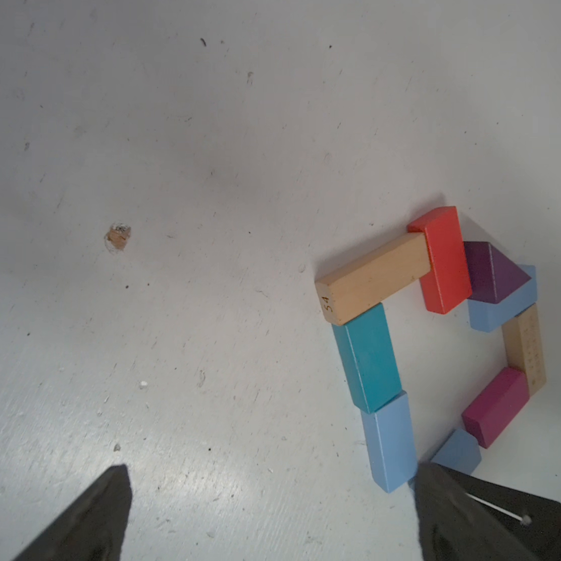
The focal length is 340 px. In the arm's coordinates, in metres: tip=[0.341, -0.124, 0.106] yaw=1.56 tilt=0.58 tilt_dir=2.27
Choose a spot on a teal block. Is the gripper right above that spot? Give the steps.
Teal block: pixel (362, 337)
Where the gripper would land: (171, 363)
Gap right in the image ≈ 0.111 m
Gap up in the image ≈ 0.003 m
Image right, in the arm's axes = (cos(yaw), sin(yaw)) = (cos(1.56), sin(1.56)) = (0.011, 1.000)
Image up, in the arm's axes = (-sin(yaw), cos(yaw)) = (-1.000, 0.011)
Move = gap right × image right + gap up × image up = 0.111 × (0.011, 1.000) + 0.003 × (-1.000, 0.011) = (-0.002, 0.111) m
Target = tip + move = (0.341, -0.124) + (-0.002, 0.111) = (0.339, -0.013) m
Distance to move = √((-0.002)² + 0.111²) = 0.111 m
Lined up (within 0.02 m)? 0.111 ≥ 0.02, so no
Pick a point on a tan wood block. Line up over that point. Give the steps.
Tan wood block: pixel (395, 265)
Where the gripper would land: (171, 363)
Gap right in the image ≈ 0.135 m
Gap up in the image ≈ 0.042 m
Image right, in the arm's axes = (cos(yaw), sin(yaw)) = (cos(1.56), sin(1.56)) = (0.011, 1.000)
Image up, in the arm's axes = (-sin(yaw), cos(yaw)) = (-1.000, 0.011)
Move = gap right × image right + gap up × image up = 0.135 × (0.011, 1.000) + 0.042 × (-1.000, 0.011) = (-0.041, 0.135) m
Target = tip + move = (0.341, -0.124) + (-0.041, 0.135) = (0.300, 0.011) m
Distance to move = √((-0.041)² + 0.135²) = 0.141 m
Lined up already (within 0.02 m)? 0.141 ≥ 0.02, so no
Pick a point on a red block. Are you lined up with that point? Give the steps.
Red block: pixel (446, 284)
Where the gripper would land: (171, 363)
Gap right in the image ≈ 0.181 m
Gap up in the image ≈ 0.028 m
Image right, in the arm's axes = (cos(yaw), sin(yaw)) = (cos(1.56), sin(1.56)) = (0.011, 1.000)
Image up, in the arm's axes = (-sin(yaw), cos(yaw)) = (-1.000, 0.011)
Move = gap right × image right + gap up × image up = 0.181 × (0.011, 1.000) + 0.028 × (-1.000, 0.011) = (-0.026, 0.181) m
Target = tip + move = (0.341, -0.124) + (-0.026, 0.181) = (0.315, 0.057) m
Distance to move = √((-0.026)² + 0.181²) = 0.183 m
Lined up (within 0.02 m)? 0.183 ≥ 0.02, so no
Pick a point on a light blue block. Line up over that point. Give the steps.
Light blue block: pixel (486, 315)
Where the gripper would land: (171, 363)
Gap right in the image ≈ 0.231 m
Gap up in the image ≈ 0.003 m
Image right, in the arm's axes = (cos(yaw), sin(yaw)) = (cos(1.56), sin(1.56)) = (0.011, 1.000)
Image up, in the arm's axes = (-sin(yaw), cos(yaw)) = (-1.000, 0.011)
Move = gap right × image right + gap up × image up = 0.231 × (0.011, 1.000) + 0.003 × (-1.000, 0.011) = (0.000, 0.231) m
Target = tip + move = (0.341, -0.124) + (0.000, 0.231) = (0.341, 0.107) m
Distance to move = √(0.000² + 0.231²) = 0.231 m
Lined up already (within 0.02 m)? 0.231 ≥ 0.02, so no
